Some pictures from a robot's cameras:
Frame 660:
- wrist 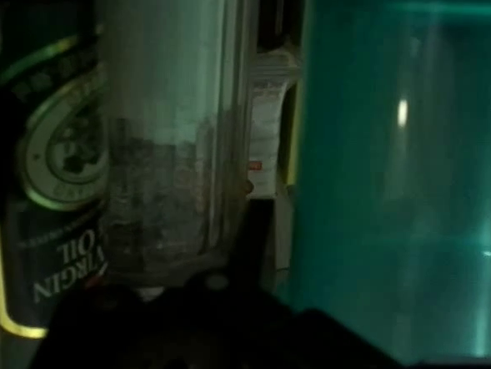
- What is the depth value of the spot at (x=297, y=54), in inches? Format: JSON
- {"result_in": 11.3}
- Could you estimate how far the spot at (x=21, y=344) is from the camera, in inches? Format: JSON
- {"result_in": 6.3}
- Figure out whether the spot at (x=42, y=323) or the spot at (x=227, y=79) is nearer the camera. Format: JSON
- {"result": "spot at (x=42, y=323)"}
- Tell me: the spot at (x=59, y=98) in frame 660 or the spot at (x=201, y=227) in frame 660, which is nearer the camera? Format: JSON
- {"result": "spot at (x=59, y=98) in frame 660"}
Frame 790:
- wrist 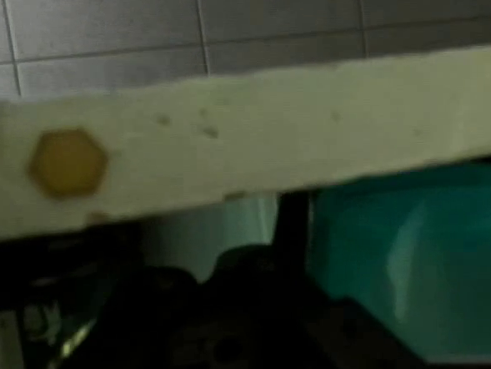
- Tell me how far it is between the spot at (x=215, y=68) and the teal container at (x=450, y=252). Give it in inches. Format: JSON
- {"result_in": 10.6}
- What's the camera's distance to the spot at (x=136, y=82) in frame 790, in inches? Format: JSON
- {"result_in": 14.7}
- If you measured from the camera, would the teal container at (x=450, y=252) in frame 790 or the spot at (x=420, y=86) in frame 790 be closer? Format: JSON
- {"result": "spot at (x=420, y=86) in frame 790"}
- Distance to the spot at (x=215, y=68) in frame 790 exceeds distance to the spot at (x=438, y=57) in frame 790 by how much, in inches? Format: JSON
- {"result_in": 10.6}
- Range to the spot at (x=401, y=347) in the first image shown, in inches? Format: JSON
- {"result_in": 5.0}
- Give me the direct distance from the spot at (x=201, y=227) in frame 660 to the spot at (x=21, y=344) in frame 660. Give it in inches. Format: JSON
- {"result_in": 3.1}
